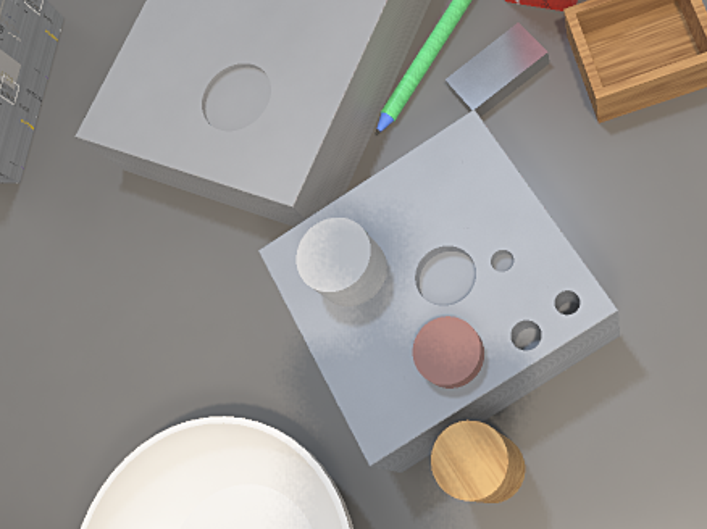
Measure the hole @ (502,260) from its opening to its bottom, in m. 0.007m.
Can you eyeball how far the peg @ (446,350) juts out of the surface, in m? 0.012m.
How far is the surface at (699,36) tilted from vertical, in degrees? 6 deg.
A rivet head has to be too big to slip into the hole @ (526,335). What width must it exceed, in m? 0.016m.
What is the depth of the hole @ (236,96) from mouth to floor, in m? 0.005m.
